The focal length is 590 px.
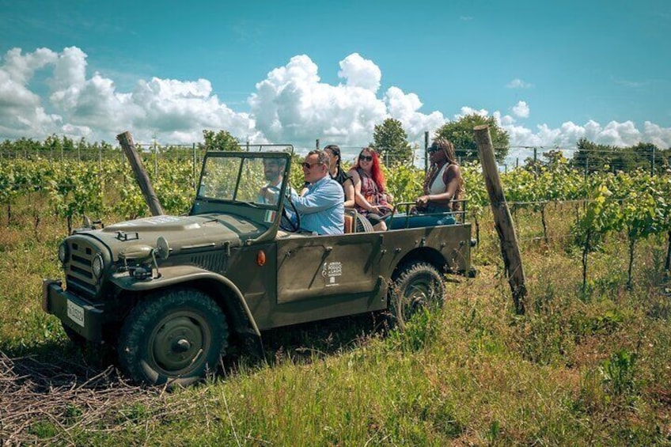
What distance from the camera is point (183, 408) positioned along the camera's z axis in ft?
13.8

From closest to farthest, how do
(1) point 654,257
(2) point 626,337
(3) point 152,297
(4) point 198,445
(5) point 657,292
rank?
(4) point 198,445, (3) point 152,297, (2) point 626,337, (5) point 657,292, (1) point 654,257

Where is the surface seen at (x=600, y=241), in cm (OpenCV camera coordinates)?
(543, 37, 1209)

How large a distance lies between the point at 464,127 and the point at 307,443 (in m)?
77.0

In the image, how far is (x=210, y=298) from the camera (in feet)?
15.6

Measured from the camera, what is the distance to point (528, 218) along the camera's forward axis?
14859mm

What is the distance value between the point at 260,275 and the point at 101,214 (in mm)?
9806

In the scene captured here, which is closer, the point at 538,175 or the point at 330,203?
the point at 330,203

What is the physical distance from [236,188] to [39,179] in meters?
12.5

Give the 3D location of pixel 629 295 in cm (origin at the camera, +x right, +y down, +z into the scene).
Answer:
(344, 84, 693)

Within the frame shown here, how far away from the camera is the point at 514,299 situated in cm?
639

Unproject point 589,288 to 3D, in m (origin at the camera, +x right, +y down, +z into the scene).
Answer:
(3.21, 0.82, 7.45)

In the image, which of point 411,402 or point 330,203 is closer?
point 411,402

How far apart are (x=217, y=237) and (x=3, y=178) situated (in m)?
12.7

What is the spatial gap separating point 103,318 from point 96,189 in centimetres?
928

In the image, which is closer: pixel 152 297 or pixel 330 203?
pixel 152 297

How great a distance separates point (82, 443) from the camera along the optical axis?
3.79m

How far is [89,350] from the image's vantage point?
214 inches

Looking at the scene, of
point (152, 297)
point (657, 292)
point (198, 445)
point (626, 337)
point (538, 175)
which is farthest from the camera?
point (538, 175)

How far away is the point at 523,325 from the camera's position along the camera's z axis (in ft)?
19.4

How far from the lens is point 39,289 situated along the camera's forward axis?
761 centimetres

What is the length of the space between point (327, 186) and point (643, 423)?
329 centimetres

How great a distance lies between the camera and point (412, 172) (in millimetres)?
15453
